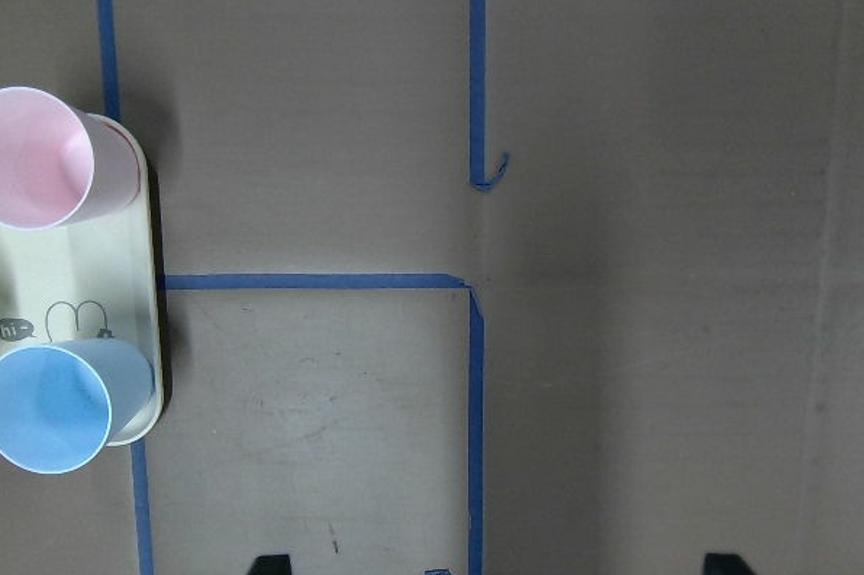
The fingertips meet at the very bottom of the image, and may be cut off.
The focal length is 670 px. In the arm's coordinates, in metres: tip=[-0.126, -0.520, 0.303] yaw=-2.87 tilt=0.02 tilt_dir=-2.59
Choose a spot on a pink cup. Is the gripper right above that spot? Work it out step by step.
Pink cup: at (35, 155)
Spot straight below the gripper: (465, 359)
Offset right in the picture ≈ -0.269 m
Offset up in the picture ≈ 0.142 m
Picture right, in the arm's axes = (cos(yaw), sin(yaw)) = (cos(-2.87), sin(-2.87)) = (-0.963, -0.268)
Picture up, in the arm's axes = (-sin(yaw), cos(yaw)) = (0.268, -0.963)
Move = offset right * picture right + offset up * picture up = -0.269 * (-0.963, -0.268) + 0.142 * (0.268, -0.963) = (0.297, -0.065) m
New position = tip + move = (-0.126, -0.520) + (0.297, -0.065) = (0.171, -0.585) m
Length of the move = sqrt(0.297^2 + (-0.065)^2) = 0.304 m
Lined up (within 0.02 m)? 0.304 >= 0.02, so no
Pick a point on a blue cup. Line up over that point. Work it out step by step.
Blue cup: at (50, 407)
Spot straight below the gripper: (465, 359)
Offset right in the picture ≈ -0.271 m
Offset up in the picture ≈ -0.019 m
Picture right, in the arm's axes = (cos(yaw), sin(yaw)) = (cos(-2.87), sin(-2.87)) = (-0.963, -0.268)
Picture up, in the arm's axes = (-sin(yaw), cos(yaw)) = (0.268, -0.963)
Move = offset right * picture right + offset up * picture up = -0.271 * (-0.963, -0.268) + (-0.019) * (0.268, -0.963) = (0.256, 0.091) m
New position = tip + move = (-0.126, -0.520) + (0.256, 0.091) = (0.130, -0.429) m
Length of the move = sqrt(0.256^2 + 0.091^2) = 0.272 m
Lined up before the move (within 0.02 m)? 0.272 >= 0.02, so no
